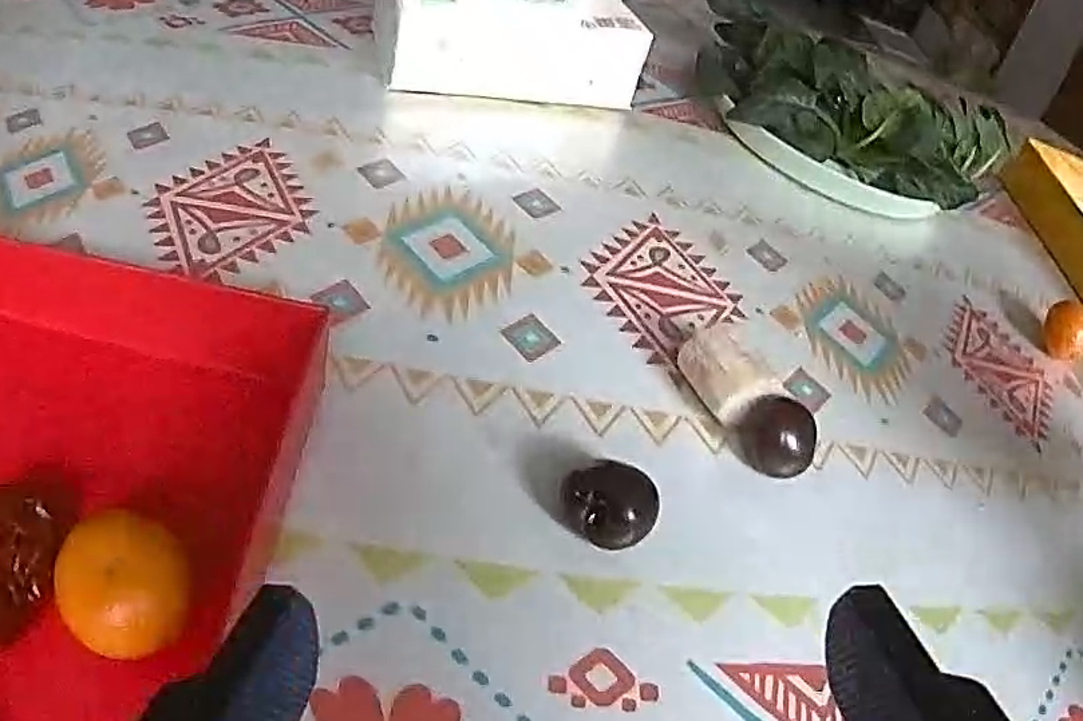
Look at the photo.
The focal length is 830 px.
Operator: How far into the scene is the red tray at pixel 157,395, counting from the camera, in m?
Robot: 0.233 m
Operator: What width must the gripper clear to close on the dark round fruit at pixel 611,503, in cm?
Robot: 2.8 cm
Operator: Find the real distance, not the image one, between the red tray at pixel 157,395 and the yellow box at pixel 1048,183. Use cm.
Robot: 55.9 cm
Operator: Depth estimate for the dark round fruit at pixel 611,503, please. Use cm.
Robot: 23.2 cm
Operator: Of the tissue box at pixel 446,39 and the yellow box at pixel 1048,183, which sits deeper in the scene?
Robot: the yellow box
